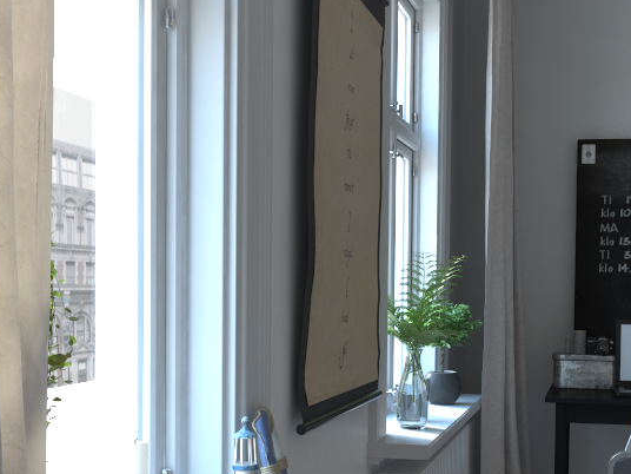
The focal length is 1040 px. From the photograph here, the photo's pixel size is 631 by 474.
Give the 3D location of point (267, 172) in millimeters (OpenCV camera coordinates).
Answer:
(-90, -122, 2053)

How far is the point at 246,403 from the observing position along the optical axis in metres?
1.92

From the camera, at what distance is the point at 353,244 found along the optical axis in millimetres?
2656

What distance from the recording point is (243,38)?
1.94 metres

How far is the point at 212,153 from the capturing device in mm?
1903

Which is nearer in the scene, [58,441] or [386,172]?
[58,441]

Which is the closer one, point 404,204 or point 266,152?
point 266,152

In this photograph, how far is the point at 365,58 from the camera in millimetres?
2778

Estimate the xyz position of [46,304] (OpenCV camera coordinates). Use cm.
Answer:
(-22, 6, 88)

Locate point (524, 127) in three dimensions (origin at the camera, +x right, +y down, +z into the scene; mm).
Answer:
(1008, -526, 5025)

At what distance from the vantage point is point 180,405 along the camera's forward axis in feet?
6.14

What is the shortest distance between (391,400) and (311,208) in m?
1.58

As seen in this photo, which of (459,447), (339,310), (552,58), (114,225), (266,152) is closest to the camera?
(114,225)

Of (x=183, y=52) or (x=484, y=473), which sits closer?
(x=183, y=52)

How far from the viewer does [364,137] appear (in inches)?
109

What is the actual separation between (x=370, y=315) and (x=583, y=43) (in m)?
2.65

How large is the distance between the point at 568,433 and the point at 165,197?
330cm

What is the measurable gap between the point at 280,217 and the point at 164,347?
452 millimetres

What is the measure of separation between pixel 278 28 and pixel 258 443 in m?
0.86

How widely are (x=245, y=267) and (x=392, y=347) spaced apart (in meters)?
1.87

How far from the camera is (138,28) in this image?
1.85 m

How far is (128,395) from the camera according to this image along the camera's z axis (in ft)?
5.88

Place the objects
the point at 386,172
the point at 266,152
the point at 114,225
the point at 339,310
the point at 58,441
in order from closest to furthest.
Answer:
the point at 58,441 < the point at 114,225 < the point at 266,152 < the point at 339,310 < the point at 386,172
